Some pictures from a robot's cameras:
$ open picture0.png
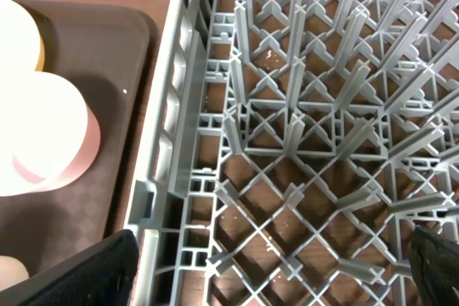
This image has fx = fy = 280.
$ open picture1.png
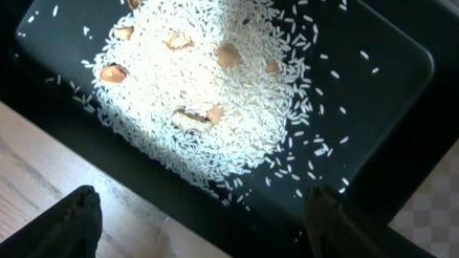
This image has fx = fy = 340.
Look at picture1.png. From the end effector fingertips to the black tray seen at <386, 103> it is 18.8 cm.
